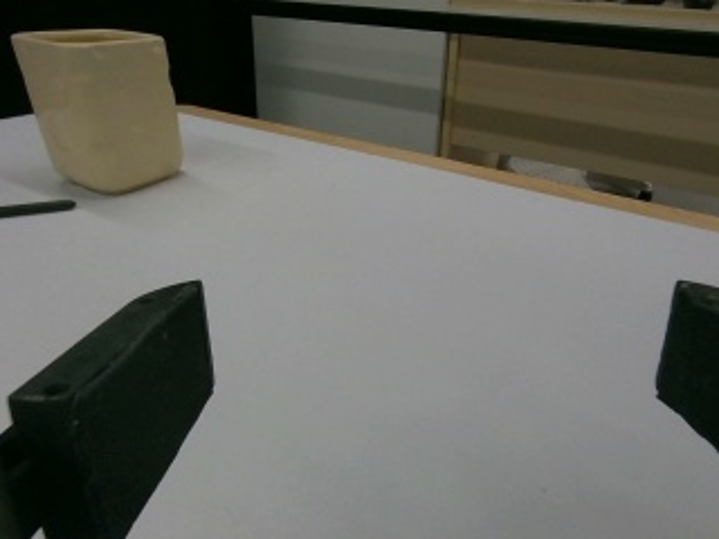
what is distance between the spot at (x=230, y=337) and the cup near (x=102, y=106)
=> It comes to 225 millimetres.
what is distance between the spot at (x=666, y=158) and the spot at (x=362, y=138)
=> It comes to 937 millimetres.
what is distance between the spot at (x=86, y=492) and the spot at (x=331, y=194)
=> It comes to 353 millimetres.
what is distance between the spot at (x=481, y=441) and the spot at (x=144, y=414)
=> It comes to 146 millimetres.
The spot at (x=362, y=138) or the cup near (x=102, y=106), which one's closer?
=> Pretty sure it's the cup near (x=102, y=106).
